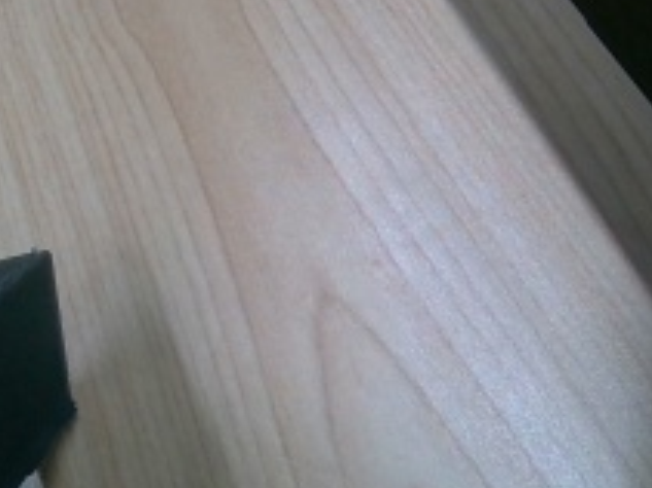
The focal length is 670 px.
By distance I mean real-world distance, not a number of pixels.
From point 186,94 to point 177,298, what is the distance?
4.0 cm

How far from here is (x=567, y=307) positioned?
101 mm

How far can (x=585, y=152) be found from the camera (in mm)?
113

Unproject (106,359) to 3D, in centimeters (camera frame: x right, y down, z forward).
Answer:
(-3.3, 1.7, 10.1)

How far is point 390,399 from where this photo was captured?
3.80 inches

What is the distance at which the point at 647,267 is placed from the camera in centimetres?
10.4

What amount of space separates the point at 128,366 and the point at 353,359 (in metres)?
0.034

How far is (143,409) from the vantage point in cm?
9.8

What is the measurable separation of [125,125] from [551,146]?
7.5cm

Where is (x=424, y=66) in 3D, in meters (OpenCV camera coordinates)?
(0.018, -0.033, 0.122)

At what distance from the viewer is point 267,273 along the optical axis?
10.6cm

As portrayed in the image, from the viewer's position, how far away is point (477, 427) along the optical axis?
0.309 feet

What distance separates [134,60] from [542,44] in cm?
7.6

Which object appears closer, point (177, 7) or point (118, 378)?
point (118, 378)

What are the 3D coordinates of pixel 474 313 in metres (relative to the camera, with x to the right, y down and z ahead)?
(0.022, 0.010, 0.101)

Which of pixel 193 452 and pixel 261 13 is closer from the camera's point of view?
pixel 193 452

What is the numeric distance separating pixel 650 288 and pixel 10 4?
5.08 inches

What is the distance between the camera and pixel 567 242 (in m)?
0.106

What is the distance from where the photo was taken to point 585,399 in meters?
0.095
